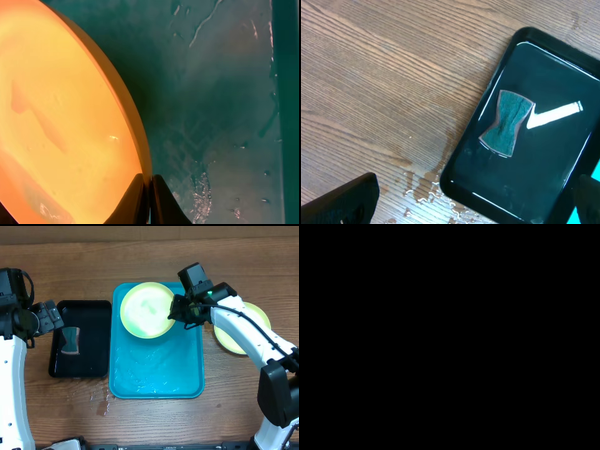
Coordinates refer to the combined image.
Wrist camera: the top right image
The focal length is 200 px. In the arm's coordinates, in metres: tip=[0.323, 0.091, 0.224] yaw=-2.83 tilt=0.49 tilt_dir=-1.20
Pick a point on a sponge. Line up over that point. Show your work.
Sponge: pixel (507, 122)
Where the gripper would land: (479, 140)
Error right in the image: about 0.040 m
Error up in the image: about 0.027 m
Image right, in the arm's axes = (cos(yaw), sin(yaw)) = (cos(-2.83), sin(-2.83)) = (-0.952, -0.307)
Image up, in the arm's axes = (-sin(yaw), cos(yaw)) = (0.307, -0.952)
Move = error right * image right + error up * image up = 0.040 * (-0.952, -0.307) + 0.027 * (0.307, -0.952) = (-0.030, -0.038) m
Target = tip + move = (0.323, 0.091) + (-0.030, -0.038) = (0.293, 0.053) m
Distance to move = sqrt((-0.030)^2 + (-0.038)^2) = 0.048 m
Lined up already (within 0.02 m)? 0.048 >= 0.02, so no
